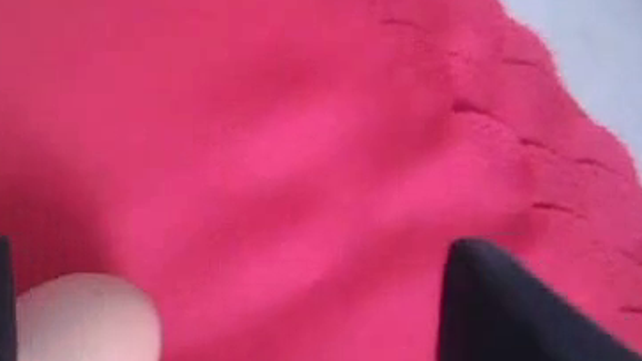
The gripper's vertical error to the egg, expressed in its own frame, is 2.6 inches down.
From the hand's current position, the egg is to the left.
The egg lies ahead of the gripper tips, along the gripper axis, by 3.2 inches.
